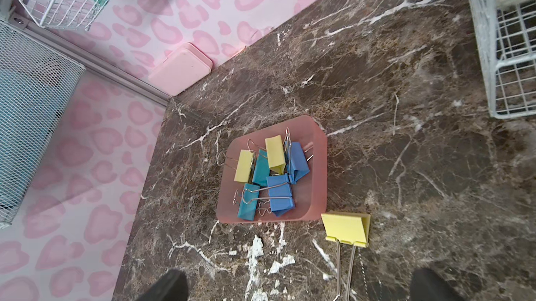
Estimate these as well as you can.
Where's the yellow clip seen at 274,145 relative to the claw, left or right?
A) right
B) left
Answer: B
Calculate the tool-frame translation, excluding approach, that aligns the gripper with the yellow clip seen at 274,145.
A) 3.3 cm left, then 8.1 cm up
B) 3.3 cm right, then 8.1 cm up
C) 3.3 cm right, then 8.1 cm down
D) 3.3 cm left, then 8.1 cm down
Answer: D
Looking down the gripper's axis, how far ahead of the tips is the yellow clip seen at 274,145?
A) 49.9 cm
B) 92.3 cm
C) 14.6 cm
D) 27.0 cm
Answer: D
